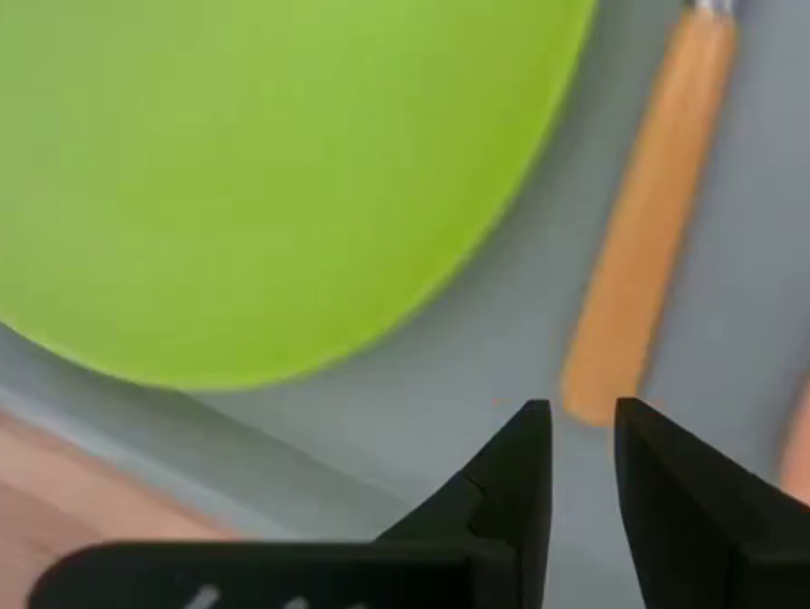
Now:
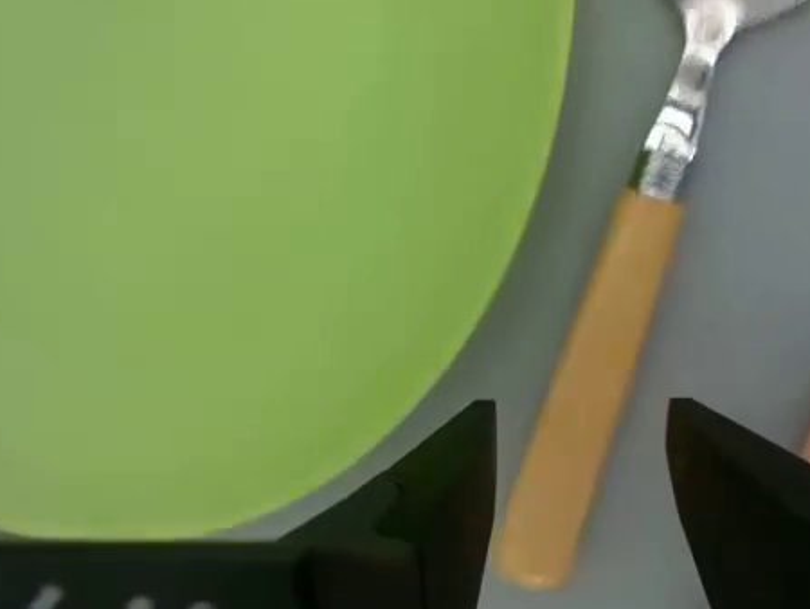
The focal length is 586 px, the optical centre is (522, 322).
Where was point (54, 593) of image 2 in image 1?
on the gripper
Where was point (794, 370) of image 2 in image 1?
out of view
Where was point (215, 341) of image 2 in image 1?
[292, 215]
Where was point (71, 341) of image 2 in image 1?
[167, 223]
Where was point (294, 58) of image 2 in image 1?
out of view
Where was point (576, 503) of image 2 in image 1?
[630, 351]
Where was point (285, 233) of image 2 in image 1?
[350, 106]
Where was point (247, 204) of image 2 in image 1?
[315, 81]
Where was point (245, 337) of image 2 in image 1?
[319, 209]
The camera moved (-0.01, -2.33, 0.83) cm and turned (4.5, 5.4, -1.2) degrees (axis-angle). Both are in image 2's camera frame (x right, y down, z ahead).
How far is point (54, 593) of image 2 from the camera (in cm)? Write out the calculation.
Match in image 1: it moves with the camera, so can't triangulate
Depth ≈ 3.6 cm
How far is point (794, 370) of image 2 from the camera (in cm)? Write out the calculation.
Match in image 1: out of view, so can't triangulate
Depth ≈ 12.9 cm
